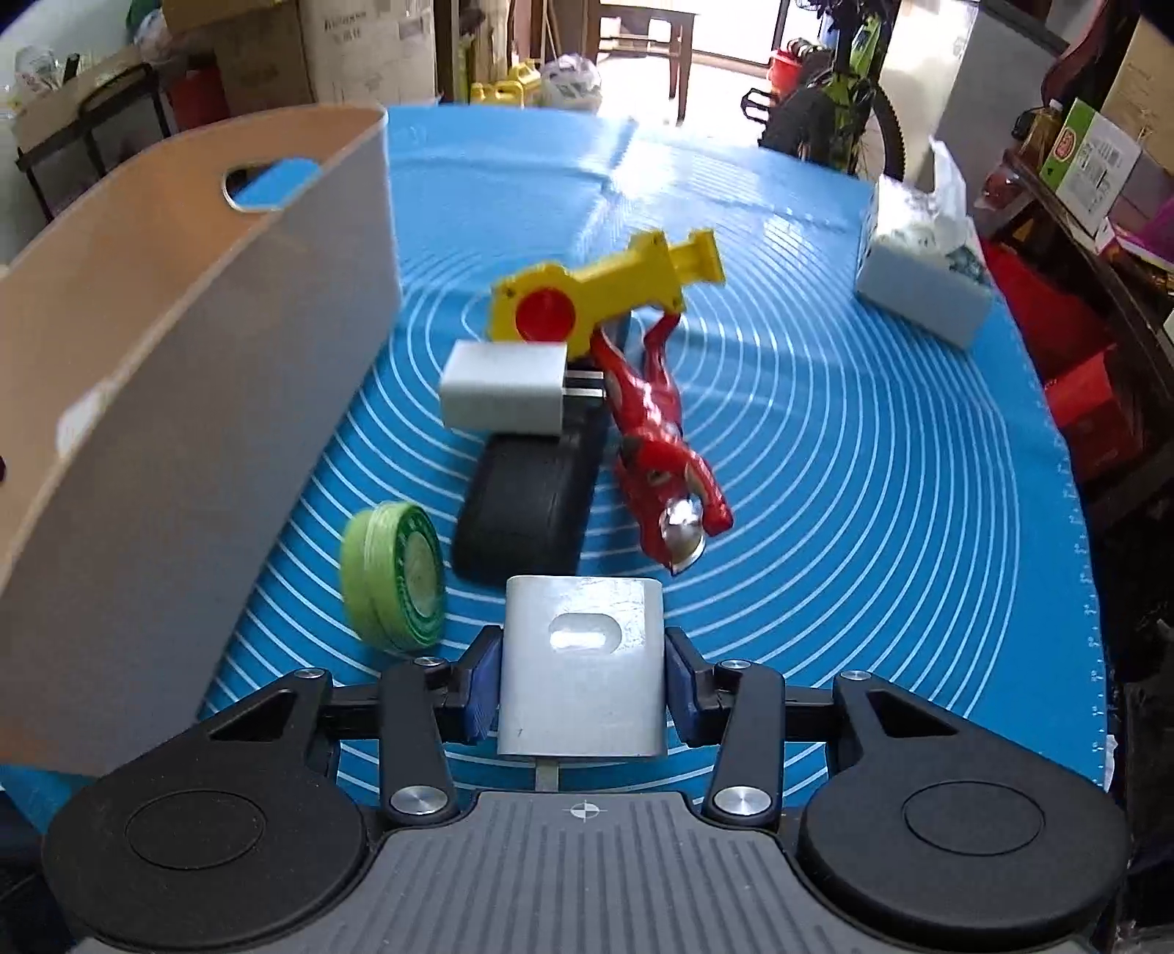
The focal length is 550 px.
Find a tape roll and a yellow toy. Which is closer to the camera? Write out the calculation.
Tape roll: at (389, 561), depth ~ 15.3 cm
Yellow toy: at (544, 303), depth ~ 21.7 cm
Depths: 15.3 < 21.7
Answer: tape roll
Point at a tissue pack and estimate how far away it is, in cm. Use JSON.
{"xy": [923, 266], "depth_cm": 26.8}
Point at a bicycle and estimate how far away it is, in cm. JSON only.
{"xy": [837, 81], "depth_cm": 64.3}
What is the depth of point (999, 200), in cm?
80.3
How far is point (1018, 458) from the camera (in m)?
0.25
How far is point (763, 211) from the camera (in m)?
0.36
